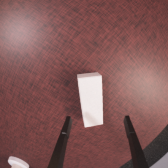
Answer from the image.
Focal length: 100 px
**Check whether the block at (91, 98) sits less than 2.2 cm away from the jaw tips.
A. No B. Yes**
A. No

